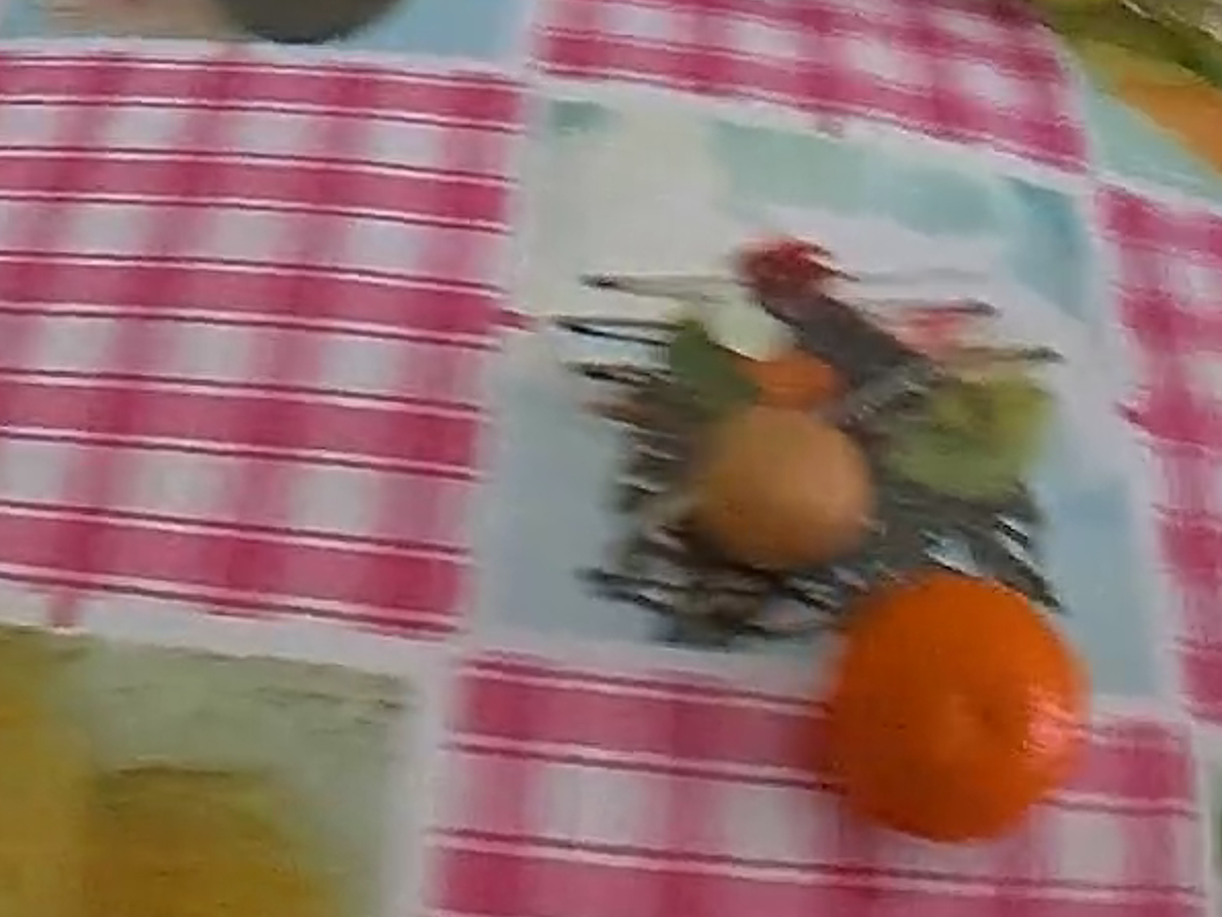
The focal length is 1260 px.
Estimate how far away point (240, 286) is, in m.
0.215
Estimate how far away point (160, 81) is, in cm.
23.6
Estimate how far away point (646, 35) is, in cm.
24.7
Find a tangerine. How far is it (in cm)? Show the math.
Position in the image: (954, 723)
Edge pixels: (928, 837), (986, 581)
Apparent span = √((986 - 928)² + (837 - 581)²) = 262 px
Actual span ≈ 3.6 cm
Distance from the camera = focal length × actual span / apparent span = 1260 × 3.6 / 262 = 17.3 cm
